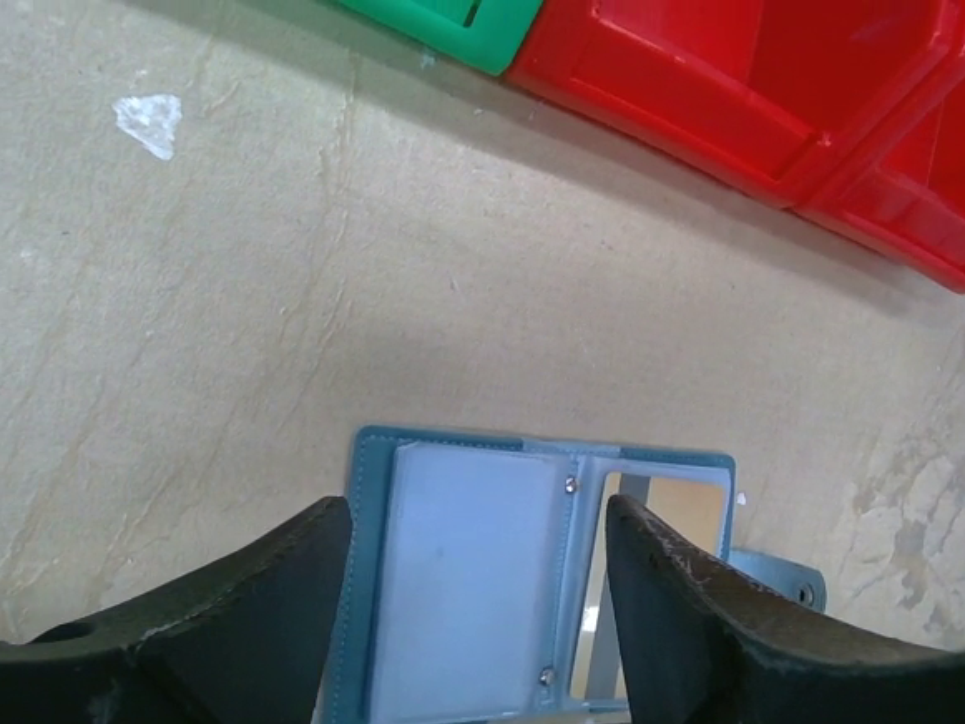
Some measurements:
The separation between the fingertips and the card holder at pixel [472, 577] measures 7.9 centimetres.
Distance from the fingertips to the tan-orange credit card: 13.0 centimetres.
